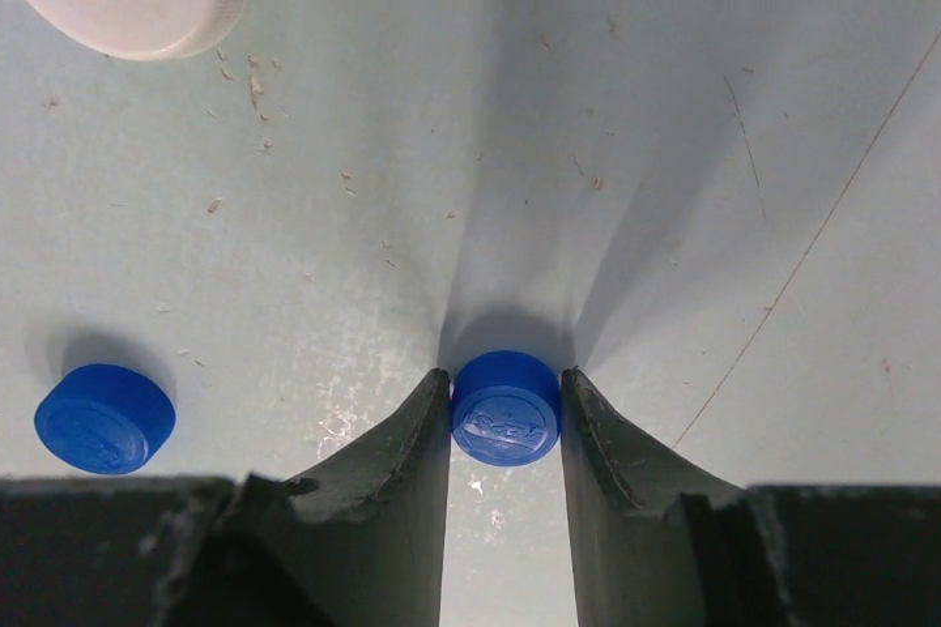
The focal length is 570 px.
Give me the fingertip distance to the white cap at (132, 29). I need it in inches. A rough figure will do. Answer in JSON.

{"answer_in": 4}

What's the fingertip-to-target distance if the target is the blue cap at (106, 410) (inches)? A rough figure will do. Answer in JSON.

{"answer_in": 4}

